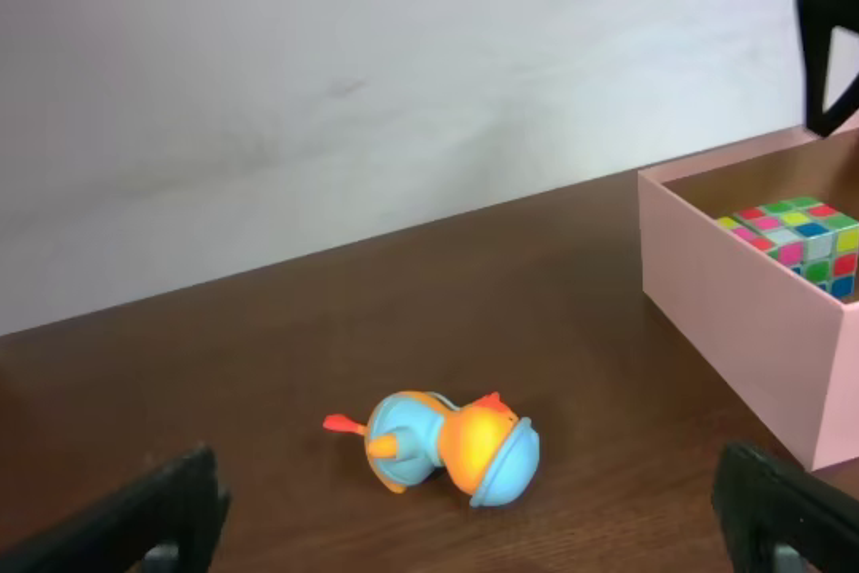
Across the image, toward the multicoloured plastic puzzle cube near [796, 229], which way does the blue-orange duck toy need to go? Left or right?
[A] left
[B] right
[B]
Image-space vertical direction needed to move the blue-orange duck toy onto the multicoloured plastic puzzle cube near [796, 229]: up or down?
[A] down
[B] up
[B]
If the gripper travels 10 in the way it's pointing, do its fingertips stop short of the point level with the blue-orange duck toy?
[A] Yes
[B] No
[B]
